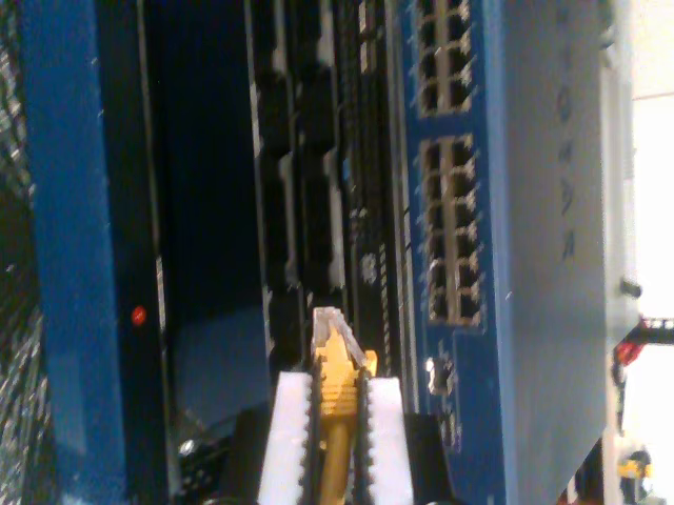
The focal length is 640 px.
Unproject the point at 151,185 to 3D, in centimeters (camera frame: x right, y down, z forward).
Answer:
(-12.4, -4.1, 41.2)

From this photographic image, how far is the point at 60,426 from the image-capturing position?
40.4 cm

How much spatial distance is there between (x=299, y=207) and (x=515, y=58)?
0.13 m

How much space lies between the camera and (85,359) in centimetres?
41.8

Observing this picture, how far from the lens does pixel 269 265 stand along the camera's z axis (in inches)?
13.80

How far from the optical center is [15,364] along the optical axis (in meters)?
0.34

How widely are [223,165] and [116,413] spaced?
19.1 centimetres

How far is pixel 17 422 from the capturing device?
33.5cm

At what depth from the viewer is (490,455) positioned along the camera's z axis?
30.2 cm

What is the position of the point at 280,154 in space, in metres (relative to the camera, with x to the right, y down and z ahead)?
(-0.034, -0.051, 0.341)

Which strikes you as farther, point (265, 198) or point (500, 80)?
point (265, 198)

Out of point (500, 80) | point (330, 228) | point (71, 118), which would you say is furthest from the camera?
point (71, 118)

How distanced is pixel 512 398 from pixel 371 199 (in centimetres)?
11.7

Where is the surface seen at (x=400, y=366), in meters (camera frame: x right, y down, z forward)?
(0.027, 0.057, 0.314)

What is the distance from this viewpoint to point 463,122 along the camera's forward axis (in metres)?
0.30

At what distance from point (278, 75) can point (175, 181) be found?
0.11 meters

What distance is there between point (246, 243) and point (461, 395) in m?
0.15

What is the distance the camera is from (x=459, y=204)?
302mm

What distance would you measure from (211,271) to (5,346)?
4.59 inches

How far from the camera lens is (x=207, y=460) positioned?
44.7 cm

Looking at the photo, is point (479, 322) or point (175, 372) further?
point (175, 372)

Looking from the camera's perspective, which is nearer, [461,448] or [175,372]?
[461,448]

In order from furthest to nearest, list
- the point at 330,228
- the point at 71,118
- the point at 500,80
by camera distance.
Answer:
the point at 71,118 > the point at 330,228 > the point at 500,80
